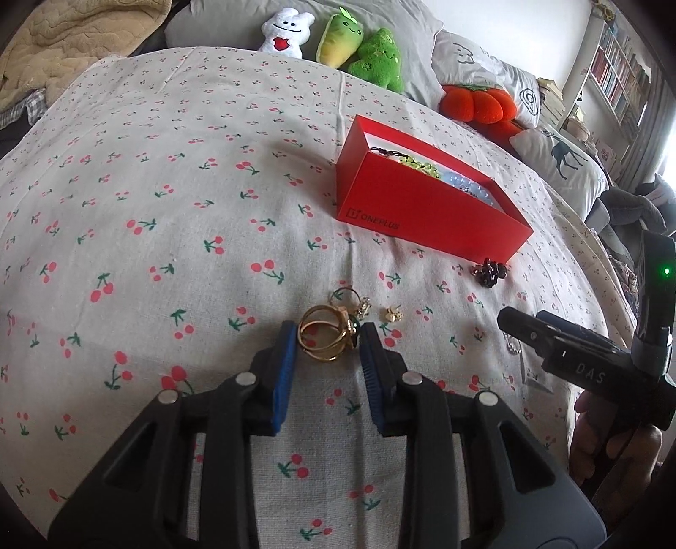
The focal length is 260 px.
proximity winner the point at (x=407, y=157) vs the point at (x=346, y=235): point at (x=346, y=235)
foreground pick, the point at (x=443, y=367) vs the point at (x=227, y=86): point at (x=443, y=367)
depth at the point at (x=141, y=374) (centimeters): 7.8
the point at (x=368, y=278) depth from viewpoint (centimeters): 15.5
